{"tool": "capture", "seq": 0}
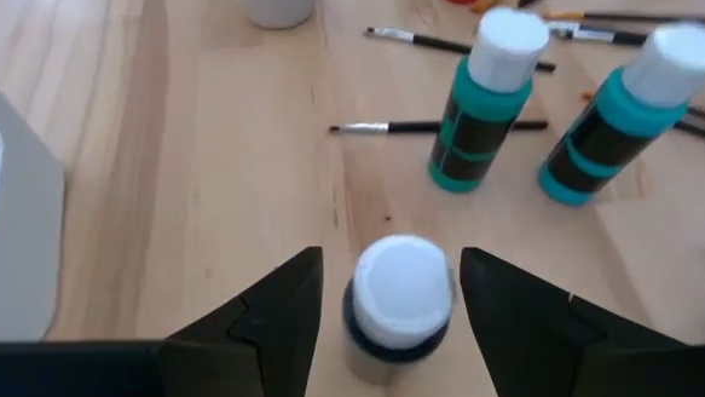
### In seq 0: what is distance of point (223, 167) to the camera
9.2 inches.

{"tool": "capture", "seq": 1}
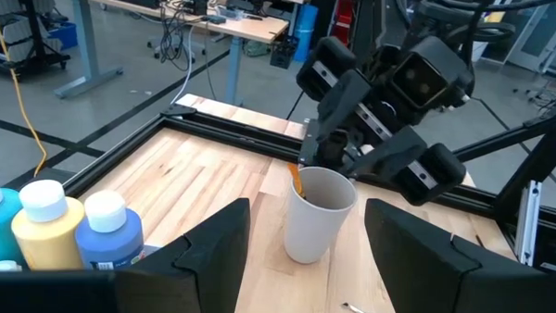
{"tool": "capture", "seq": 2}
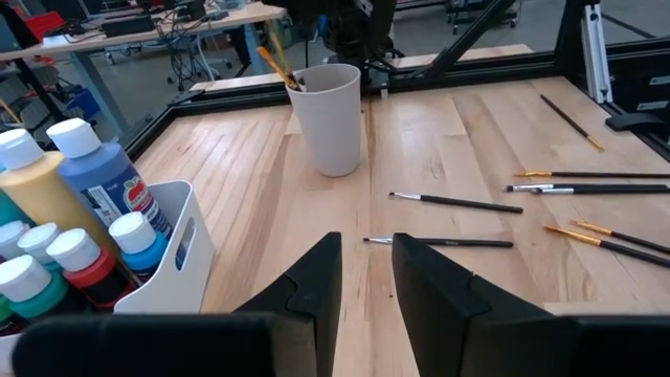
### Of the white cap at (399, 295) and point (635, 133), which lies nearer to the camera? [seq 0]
The white cap at (399, 295).

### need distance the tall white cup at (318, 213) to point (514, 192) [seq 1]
18.1 inches.

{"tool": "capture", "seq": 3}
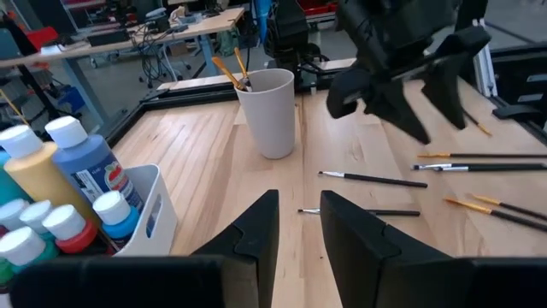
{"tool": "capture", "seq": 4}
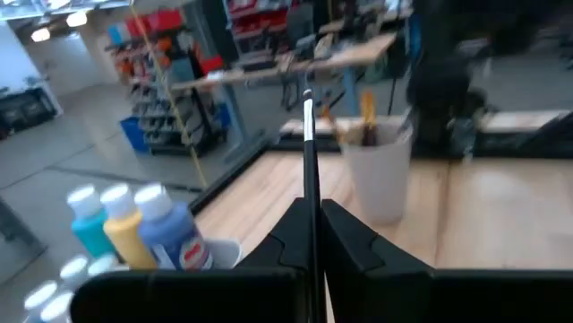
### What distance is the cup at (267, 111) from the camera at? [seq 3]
14.7 inches.

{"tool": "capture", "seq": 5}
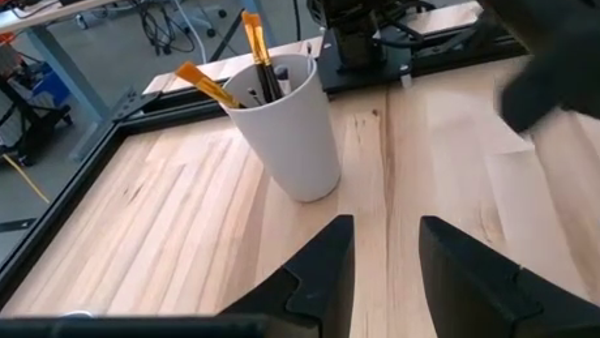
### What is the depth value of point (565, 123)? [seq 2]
18.2 inches.

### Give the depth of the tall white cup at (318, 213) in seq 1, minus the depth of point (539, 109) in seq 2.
-6.4 inches.

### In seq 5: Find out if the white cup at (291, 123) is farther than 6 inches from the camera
Yes.

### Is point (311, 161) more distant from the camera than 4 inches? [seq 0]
Yes.

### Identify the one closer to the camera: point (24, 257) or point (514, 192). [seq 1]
Point (24, 257).

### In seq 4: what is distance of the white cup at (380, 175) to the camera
13.7 inches.

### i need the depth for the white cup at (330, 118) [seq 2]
14.5 inches.

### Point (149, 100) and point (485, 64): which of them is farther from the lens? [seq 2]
Point (149, 100).

